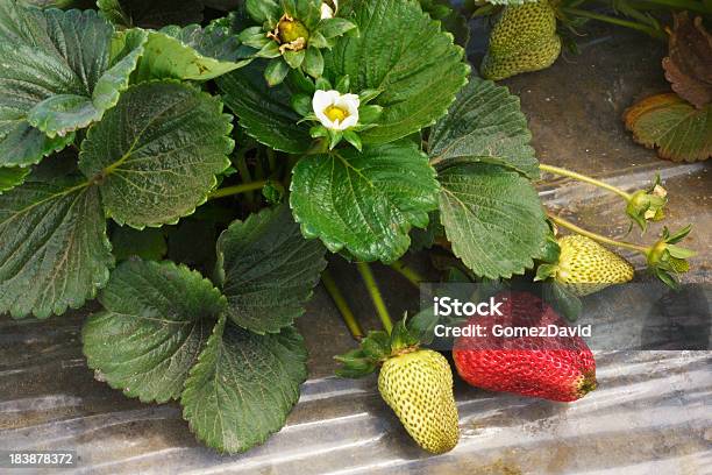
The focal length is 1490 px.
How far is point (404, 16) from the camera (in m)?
0.513
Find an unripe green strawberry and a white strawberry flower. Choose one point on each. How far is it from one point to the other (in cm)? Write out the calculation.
Unripe green strawberry: at (410, 384), depth: about 53.9 cm
White strawberry flower: at (336, 110), depth: about 50.5 cm
Offset across the image: about 10.0 cm
Depth offset = 53.9 - 50.5 = 3.4 cm
Straight-line distance = sqrt(offset across the image^2 + depth offset^2) = sqrt(10.0^2 + 3.4^2) = 10.6 cm
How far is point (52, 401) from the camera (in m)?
0.560
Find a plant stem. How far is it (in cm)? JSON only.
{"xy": [596, 235], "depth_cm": 58.4}
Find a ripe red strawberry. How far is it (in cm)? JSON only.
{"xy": [526, 354], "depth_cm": 55.2}
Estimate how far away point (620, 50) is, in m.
0.666
